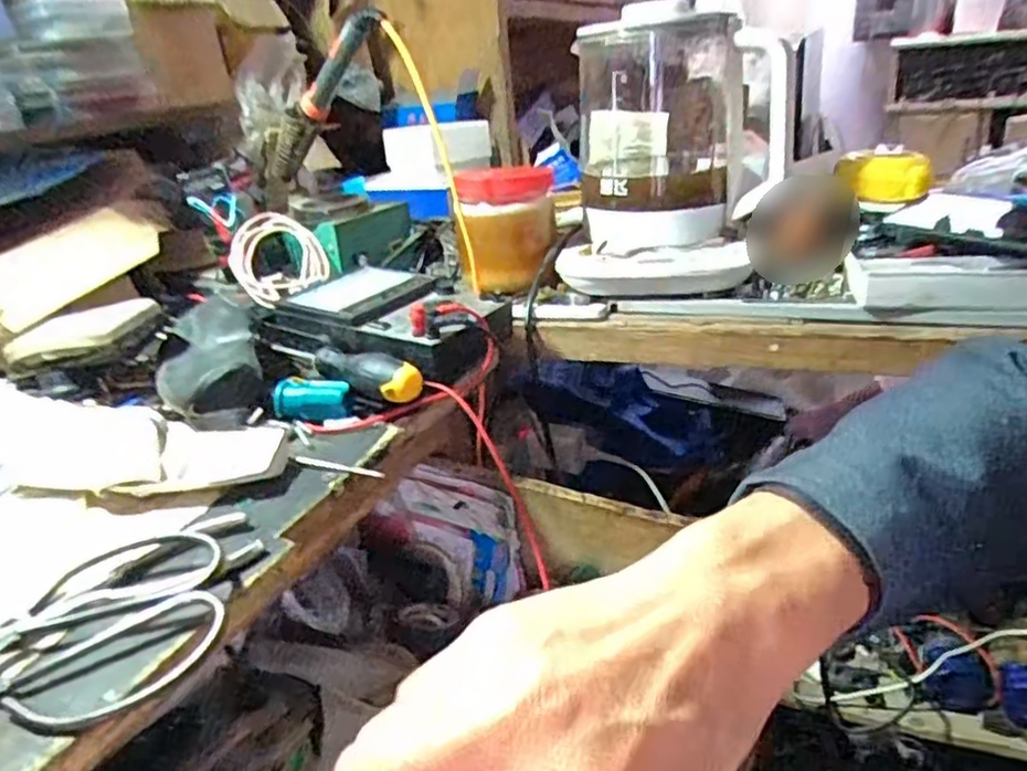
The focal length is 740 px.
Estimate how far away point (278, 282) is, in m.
0.708
